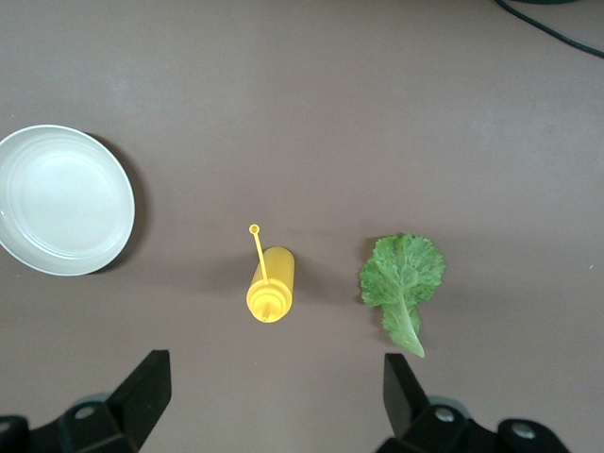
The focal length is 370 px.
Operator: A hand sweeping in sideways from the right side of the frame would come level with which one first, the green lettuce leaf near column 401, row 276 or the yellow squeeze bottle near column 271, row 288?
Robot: The green lettuce leaf.
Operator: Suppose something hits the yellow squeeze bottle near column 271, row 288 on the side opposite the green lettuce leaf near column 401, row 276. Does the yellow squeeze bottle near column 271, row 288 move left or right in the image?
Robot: Right.
